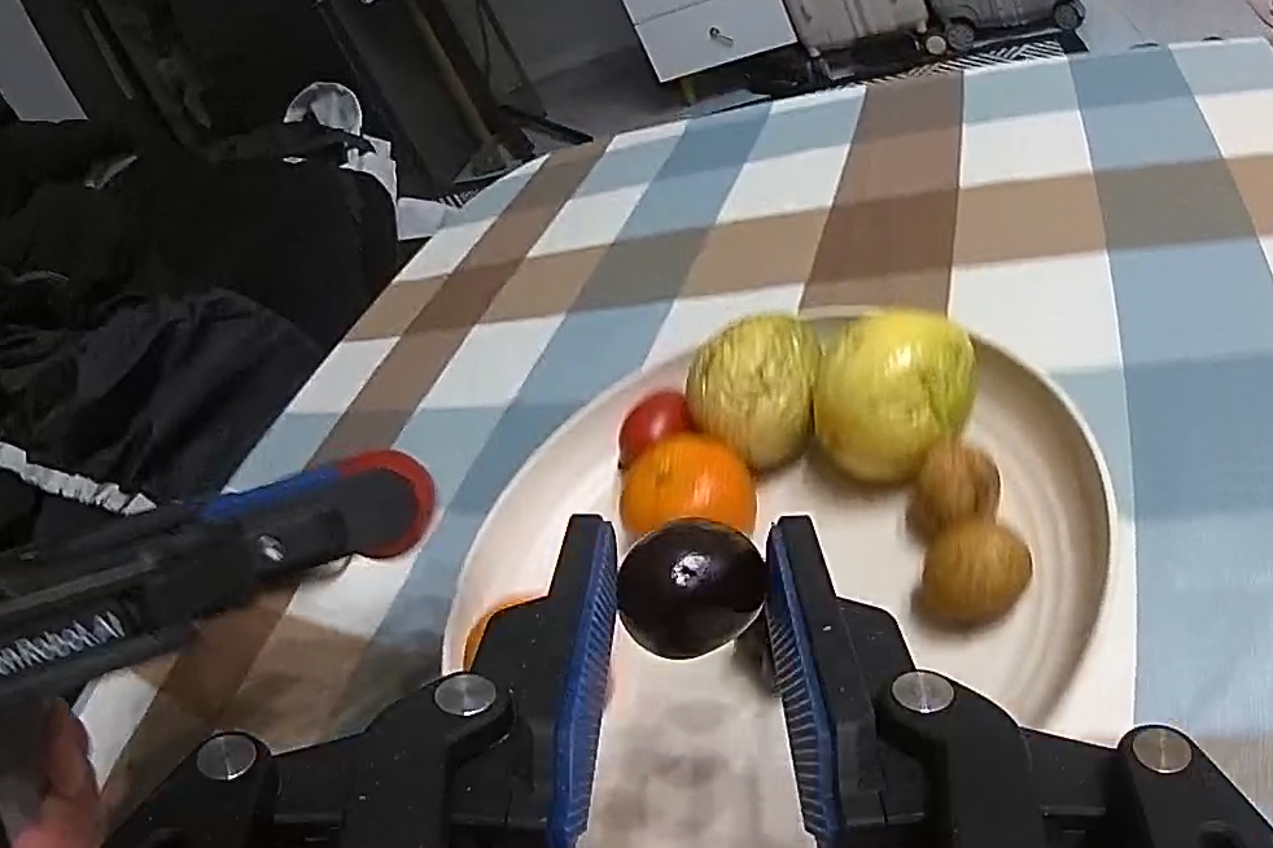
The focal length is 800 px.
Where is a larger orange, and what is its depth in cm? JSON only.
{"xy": [689, 473], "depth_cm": 23.3}
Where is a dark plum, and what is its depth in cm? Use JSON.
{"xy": [689, 578], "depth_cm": 12.1}
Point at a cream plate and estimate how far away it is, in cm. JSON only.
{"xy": [696, 807], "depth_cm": 18.4}
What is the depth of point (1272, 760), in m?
0.131
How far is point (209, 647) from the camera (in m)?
0.313
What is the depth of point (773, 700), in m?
0.202
